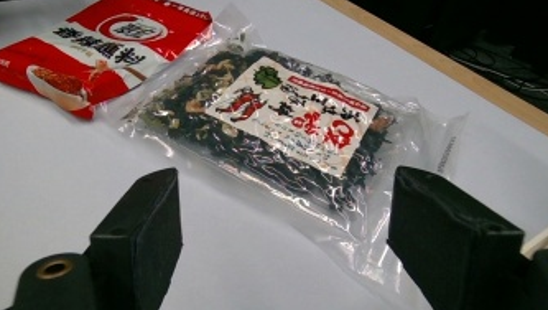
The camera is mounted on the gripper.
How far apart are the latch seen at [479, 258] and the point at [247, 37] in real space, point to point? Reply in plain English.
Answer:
This image doesn't seem to have a latch in it.
